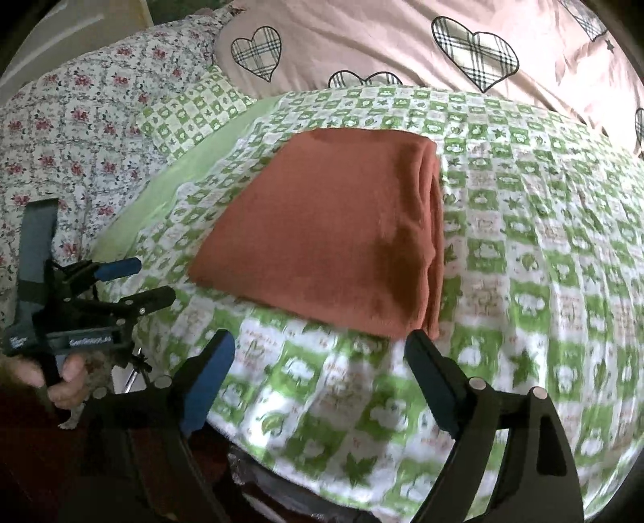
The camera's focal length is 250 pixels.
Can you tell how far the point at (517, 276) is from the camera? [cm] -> 15
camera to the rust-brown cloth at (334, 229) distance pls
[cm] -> 22
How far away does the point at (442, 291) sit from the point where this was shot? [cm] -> 18
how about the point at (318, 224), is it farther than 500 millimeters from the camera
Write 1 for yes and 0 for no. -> 0
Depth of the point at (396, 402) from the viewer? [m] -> 0.13
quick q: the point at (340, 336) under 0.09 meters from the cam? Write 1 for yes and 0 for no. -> 0
